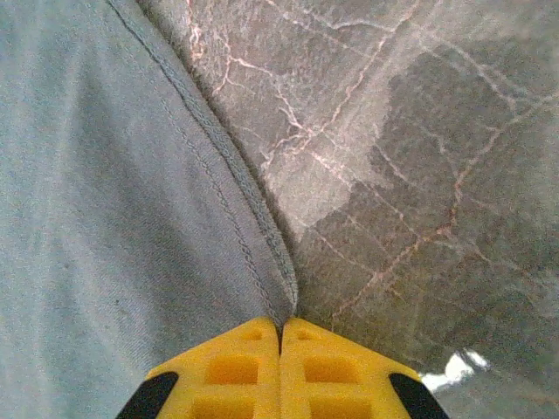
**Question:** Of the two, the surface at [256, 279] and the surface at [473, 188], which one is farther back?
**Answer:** the surface at [256, 279]

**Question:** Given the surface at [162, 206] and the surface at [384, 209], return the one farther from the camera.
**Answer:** the surface at [162, 206]

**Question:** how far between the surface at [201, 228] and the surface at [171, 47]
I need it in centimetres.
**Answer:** 5.0cm

